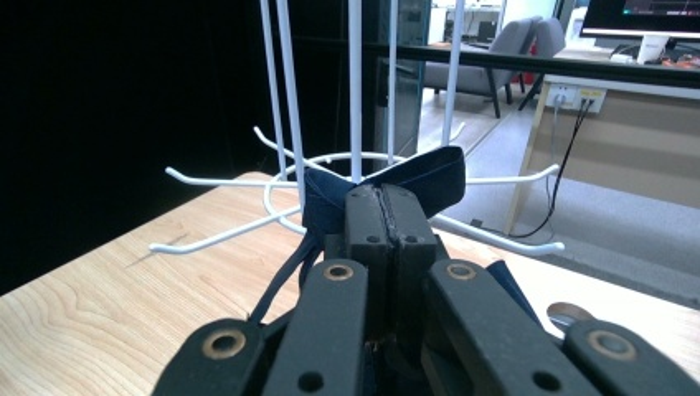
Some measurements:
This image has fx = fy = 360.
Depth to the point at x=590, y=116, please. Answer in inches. Looks like 48.1 inches.
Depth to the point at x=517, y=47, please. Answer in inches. Looks like 114.9 inches.
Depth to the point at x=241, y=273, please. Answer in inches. Looks like 17.0 inches.
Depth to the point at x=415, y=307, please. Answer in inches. Looks like 3.2 inches.
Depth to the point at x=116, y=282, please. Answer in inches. Looks like 16.5 inches.
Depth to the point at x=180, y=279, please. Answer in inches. Looks like 16.7 inches.
